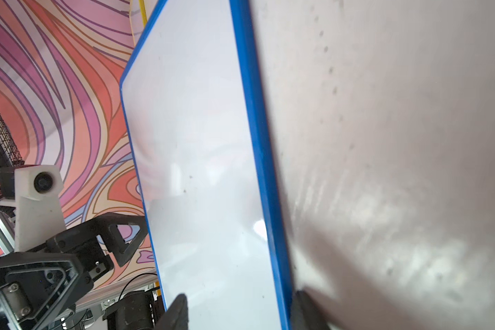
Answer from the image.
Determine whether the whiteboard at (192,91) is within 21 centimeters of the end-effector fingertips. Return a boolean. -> true
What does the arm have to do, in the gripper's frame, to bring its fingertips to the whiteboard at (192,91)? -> left by 2.9 centimeters / up by 6.8 centimeters / forward by 7.0 centimeters
